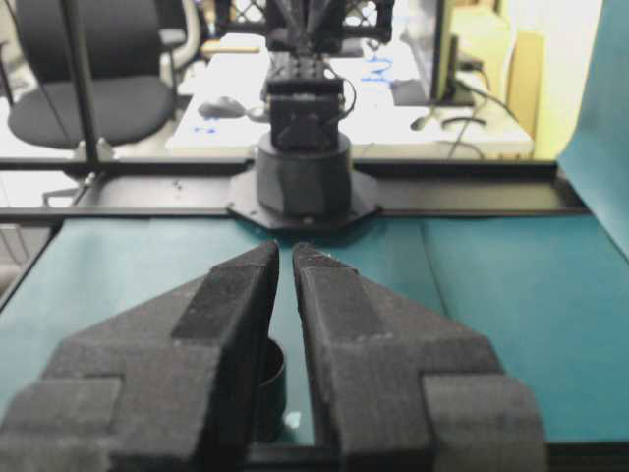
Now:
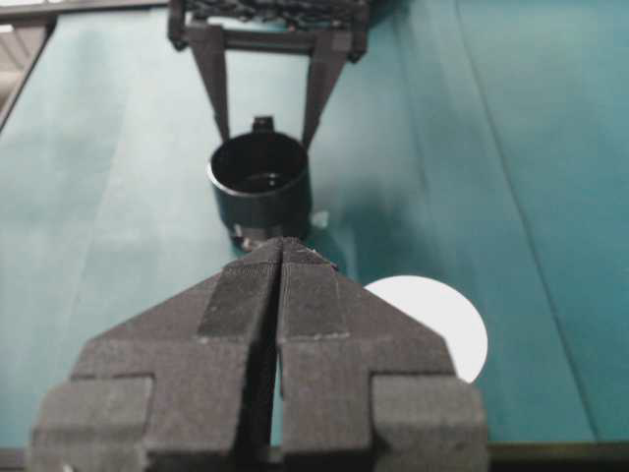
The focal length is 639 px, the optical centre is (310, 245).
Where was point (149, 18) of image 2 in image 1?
[149, 225]
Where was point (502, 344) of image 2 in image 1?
out of view
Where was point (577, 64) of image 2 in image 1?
[534, 282]
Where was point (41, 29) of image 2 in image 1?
[46, 230]
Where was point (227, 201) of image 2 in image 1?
hidden
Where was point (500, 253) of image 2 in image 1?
hidden
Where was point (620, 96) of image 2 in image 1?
[574, 311]
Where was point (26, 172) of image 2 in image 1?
[15, 358]
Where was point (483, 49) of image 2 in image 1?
[449, 265]
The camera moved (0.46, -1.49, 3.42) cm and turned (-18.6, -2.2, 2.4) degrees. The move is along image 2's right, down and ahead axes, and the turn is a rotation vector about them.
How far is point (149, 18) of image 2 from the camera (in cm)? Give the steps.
Match in image 1: (149, 225)
Lens distortion: small
Without the rotation = (149, 225) rotated by (18.6, 2.2, -2.4) degrees = (160, 16)
Disparity in x = 160 − 149 = 11 px
Pixels from centre = 160 − 310 = -150 px
Depth = (focal length × move right − pixels from centre × move ahead) ÷ disparity = (639 × 0.46 − (-150) × 3.42) ÷ 11 = (293.94 − (-513)) ÷ 11 = 806.94 ÷ 11 = 73.4 cm
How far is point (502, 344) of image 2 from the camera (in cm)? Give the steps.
Match in image 1: out of view, so can't triangulate
Depth ≈ 41.5 cm
